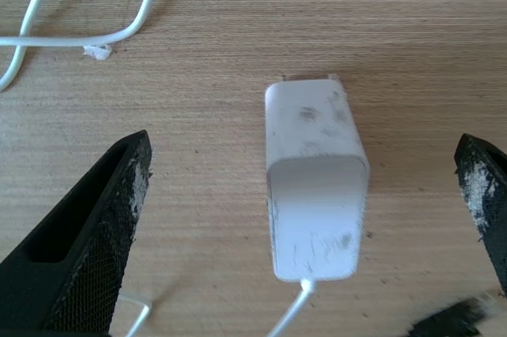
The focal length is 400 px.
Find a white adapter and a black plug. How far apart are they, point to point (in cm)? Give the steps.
White adapter: pixel (317, 206), depth ≈ 11.6 cm
Black plug: pixel (452, 319), depth ≈ 18.9 cm
Offset in the image plane ≈ 9.6 cm
Depth offset = 18.9 - 11.6 = 7.3 cm
Distance = √(offset in the image plane² + depth offset²) = √(9.6² + 7.3²) = 12.1 cm
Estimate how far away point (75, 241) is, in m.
0.07
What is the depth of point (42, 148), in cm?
16.0
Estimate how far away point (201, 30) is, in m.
0.15
